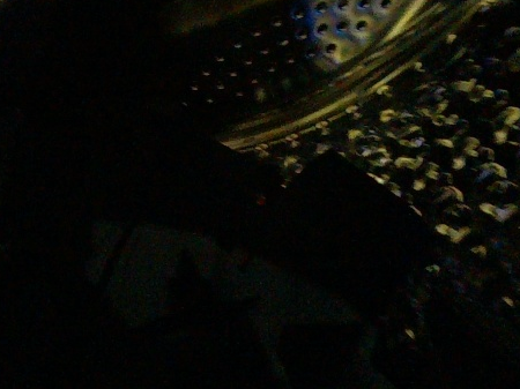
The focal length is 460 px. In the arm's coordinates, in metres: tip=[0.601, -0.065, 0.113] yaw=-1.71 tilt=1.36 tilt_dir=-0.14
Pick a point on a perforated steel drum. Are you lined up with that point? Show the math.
Perforated steel drum: pixel (469, 182)
Going straight down, the gripper lands: below the picture
Gap right in the picture ≈ 0.185 m
Gap up in the picture ≈ 0.185 m
Picture right, in the arm's axes = (cos(yaw), sin(yaw)) = (cos(-1.71), sin(-1.71)) = (-0.139, -0.990)
Picture up, in the arm's axes = (-sin(yaw), cos(yaw)) = (0.990, -0.139)
Move = gap right * picture right + gap up * picture up = 0.185 * (-0.139, -0.990) + 0.185 * (0.990, -0.139) = (0.157, -0.209) m
New position = tip + move = (0.601, -0.065) + (0.157, -0.209) = (0.758, -0.274) m
Length of the move = sqrt(0.157^2 + (-0.209)^2) = 0.261 m
Lined up (within 0.02 m)? 0.261 >= 0.02, so no
